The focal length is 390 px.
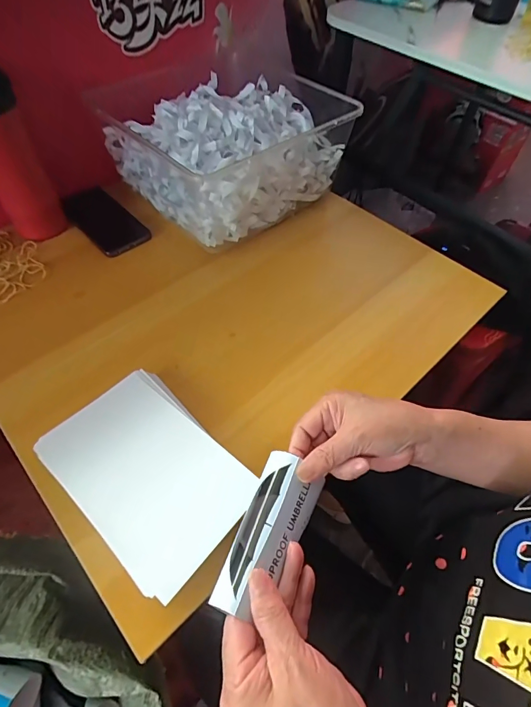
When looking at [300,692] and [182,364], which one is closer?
[300,692]

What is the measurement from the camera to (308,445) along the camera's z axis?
32.6 cm

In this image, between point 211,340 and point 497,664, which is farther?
point 211,340

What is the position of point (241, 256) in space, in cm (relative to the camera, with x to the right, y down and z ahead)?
(-3.4, -13.8, 55.3)

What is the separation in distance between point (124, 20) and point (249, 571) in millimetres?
672

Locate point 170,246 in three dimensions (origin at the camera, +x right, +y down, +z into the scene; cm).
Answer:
(-13.8, -15.5, 56.1)

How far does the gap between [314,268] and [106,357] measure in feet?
1.03

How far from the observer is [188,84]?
57.9 cm

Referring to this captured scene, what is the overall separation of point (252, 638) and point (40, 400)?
0.33 m

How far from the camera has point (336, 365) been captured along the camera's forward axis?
18.46 inches

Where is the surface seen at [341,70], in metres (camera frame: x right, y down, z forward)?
(0.164, -0.609, 0.829)

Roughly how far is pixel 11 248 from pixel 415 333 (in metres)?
0.58

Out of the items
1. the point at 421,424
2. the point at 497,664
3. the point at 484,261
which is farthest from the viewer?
the point at 484,261

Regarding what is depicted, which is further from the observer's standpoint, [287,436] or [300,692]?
[287,436]

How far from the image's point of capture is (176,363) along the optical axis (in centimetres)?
45.1

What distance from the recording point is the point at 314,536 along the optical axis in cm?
47.8

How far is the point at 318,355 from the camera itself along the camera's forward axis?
0.48 m

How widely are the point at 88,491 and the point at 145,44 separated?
0.61 meters

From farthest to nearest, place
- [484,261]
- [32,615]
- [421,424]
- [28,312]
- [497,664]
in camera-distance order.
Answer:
1. [484,261]
2. [28,312]
3. [32,615]
4. [421,424]
5. [497,664]

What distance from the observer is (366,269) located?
22.67 inches

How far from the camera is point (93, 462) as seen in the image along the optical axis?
1.198 ft

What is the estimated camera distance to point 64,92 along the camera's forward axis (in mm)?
596

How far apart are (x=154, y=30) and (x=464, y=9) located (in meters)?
0.64
